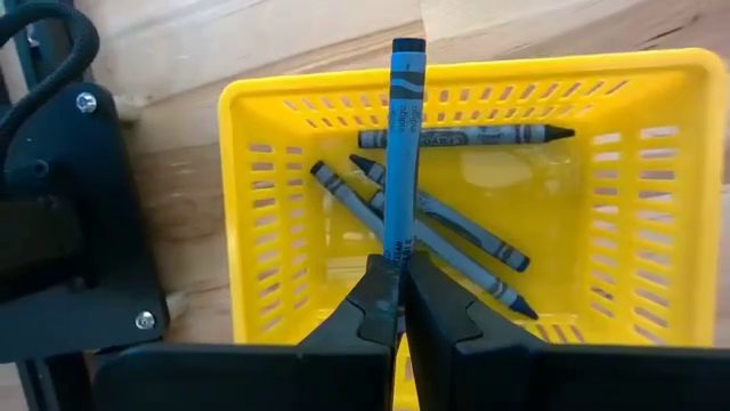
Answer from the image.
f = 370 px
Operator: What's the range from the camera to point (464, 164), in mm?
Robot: The depth is 167 millimeters.
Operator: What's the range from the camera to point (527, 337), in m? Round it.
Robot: Estimated at 0.06 meters.
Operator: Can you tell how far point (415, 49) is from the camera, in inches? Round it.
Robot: Approximately 3 inches.
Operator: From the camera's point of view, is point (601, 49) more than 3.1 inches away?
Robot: Yes
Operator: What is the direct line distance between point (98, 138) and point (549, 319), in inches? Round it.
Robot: 9 inches
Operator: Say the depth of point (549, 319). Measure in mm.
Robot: I'd say 167 millimeters.
